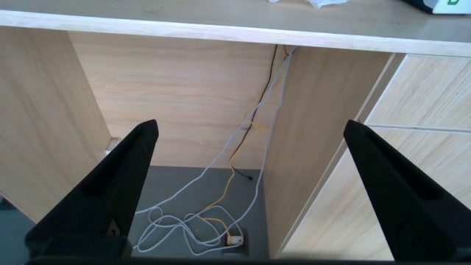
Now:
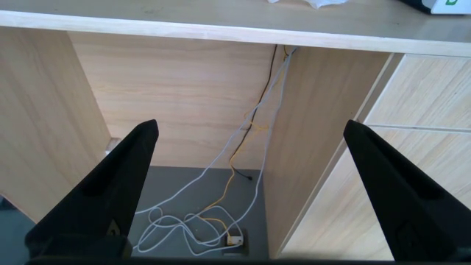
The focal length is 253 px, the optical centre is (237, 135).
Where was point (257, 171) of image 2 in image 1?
[258, 171]
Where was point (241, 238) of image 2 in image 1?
[241, 237]
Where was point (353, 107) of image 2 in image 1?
[354, 107]
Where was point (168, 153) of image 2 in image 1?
[169, 153]
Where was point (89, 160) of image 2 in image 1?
[89, 159]
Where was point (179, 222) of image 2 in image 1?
[179, 222]
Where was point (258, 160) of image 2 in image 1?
[258, 159]
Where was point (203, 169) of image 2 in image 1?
[203, 169]
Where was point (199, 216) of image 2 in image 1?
[199, 215]
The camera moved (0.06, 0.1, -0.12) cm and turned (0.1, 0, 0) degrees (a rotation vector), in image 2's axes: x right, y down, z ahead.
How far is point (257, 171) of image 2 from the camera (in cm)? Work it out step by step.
Same point in image 1: (258, 171)
Lens distortion: small
With the camera's turn undone = (258, 171) rotated by (-0.1, 0, 0) degrees = (258, 171)
Disparity in x = 258 - 257 = 1 px, too small to triangulate
Depth by eye ≈ 133.8 cm
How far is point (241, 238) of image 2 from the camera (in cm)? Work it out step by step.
Same point in image 1: (241, 237)
Lens distortion: small
With the camera's turn undone = (241, 237) rotated by (-0.1, 0, 0) degrees = (241, 238)
Disparity in x = 241 - 241 = 0 px, too small to triangulate
Depth by eye ≈ 111.9 cm
